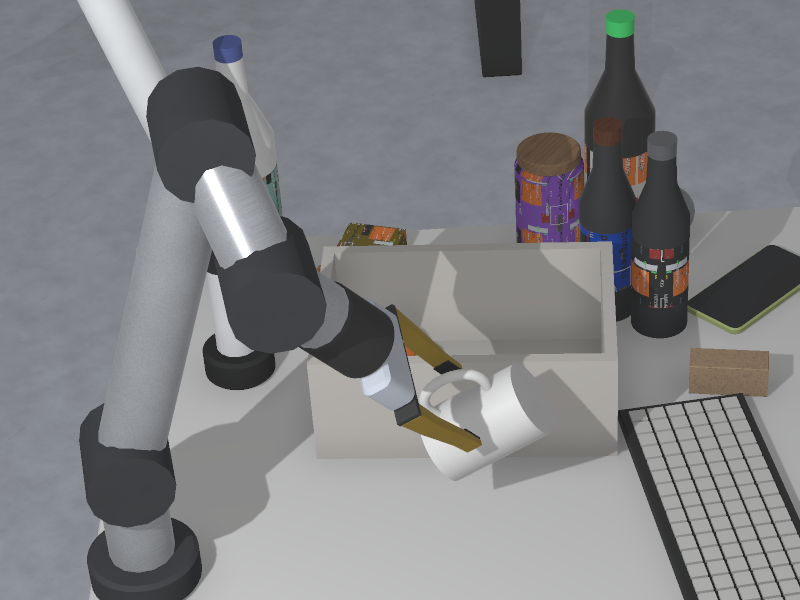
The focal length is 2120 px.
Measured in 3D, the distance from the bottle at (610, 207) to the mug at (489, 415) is 0.35 m.
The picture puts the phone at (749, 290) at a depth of 2.29 m.
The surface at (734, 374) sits 2.15 m from the camera.
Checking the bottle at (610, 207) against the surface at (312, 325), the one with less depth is the surface at (312, 325).
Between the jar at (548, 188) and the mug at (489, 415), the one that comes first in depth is the mug.
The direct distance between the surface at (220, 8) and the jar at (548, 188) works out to 2.71 m.
